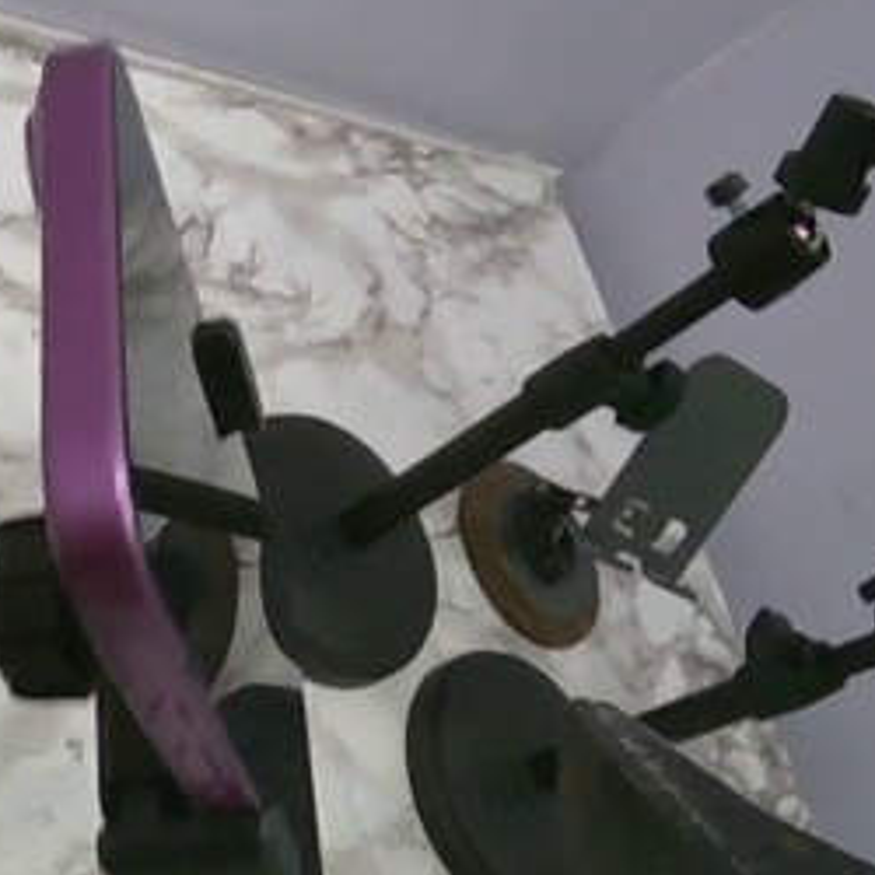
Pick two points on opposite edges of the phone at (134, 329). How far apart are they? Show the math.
Actual size ~ 7.9 cm
Opposite edges: (113, 51), (168, 773)
Apparent size = sqrt((168 - 113)**2 + (773 - 51)**2) = 724 px
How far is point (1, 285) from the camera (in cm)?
48.8
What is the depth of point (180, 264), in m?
0.174
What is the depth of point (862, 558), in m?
0.744
